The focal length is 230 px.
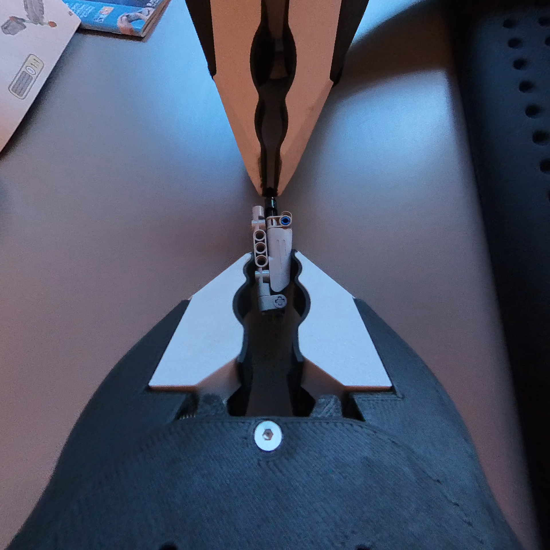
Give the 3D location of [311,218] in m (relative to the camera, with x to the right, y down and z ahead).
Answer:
(0.026, -0.039, 0.162)

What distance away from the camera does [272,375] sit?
135mm

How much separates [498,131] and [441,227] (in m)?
0.073

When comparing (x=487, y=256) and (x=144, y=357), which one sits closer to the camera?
(x=144, y=357)

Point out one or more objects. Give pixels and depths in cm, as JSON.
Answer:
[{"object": "grey table", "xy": [119, 238], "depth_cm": 16.7}, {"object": "black perforated mat", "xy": [520, 119], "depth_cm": 14.8}, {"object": "small grey beam-and-connector assembly", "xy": [275, 256], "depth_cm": 13.0}, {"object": "pin", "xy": [270, 204], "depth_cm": 14.1}, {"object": "blue booklet", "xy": [119, 15], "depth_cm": 23.2}]

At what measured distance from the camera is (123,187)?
0.180m

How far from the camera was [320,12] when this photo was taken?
0.110m

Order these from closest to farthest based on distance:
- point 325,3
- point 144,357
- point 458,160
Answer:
point 144,357 < point 325,3 < point 458,160

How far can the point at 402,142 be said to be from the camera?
0.570 feet

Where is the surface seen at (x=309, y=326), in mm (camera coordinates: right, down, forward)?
(12, 18, 82)

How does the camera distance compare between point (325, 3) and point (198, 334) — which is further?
point (325, 3)

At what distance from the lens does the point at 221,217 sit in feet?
0.547

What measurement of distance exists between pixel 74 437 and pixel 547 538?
0.193 meters

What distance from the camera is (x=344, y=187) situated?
0.548 feet

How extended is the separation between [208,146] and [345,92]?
0.122 m

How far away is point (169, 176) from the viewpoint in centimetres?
18.0

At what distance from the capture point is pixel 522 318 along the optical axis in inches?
4.88

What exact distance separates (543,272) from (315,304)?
5.16 inches
